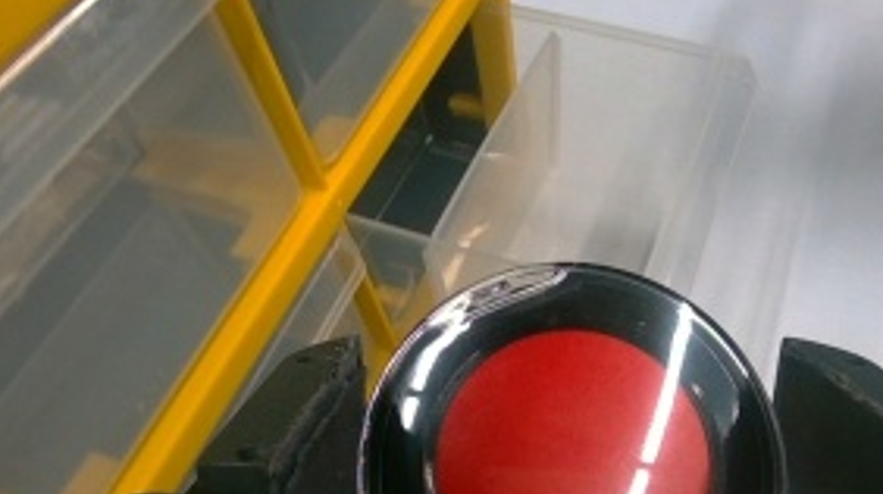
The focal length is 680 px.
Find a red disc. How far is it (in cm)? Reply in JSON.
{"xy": [571, 442], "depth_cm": 8.5}
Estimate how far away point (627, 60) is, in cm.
26.3
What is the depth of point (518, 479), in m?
0.08
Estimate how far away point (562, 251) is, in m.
0.33
